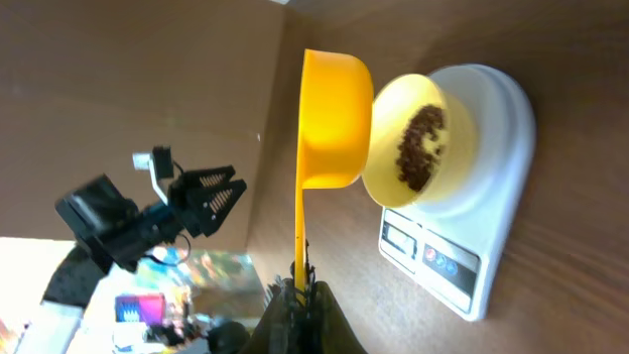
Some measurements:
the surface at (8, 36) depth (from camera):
80 cm
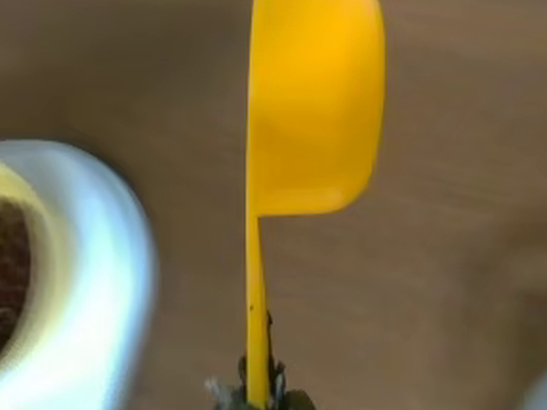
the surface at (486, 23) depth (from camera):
34 cm
